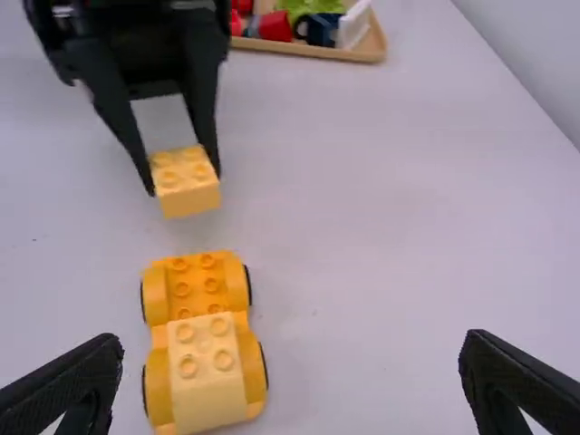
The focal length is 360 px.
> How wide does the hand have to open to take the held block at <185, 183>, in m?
Around 0.03 metres across.
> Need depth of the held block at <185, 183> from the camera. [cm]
About 18 centimetres from the camera.
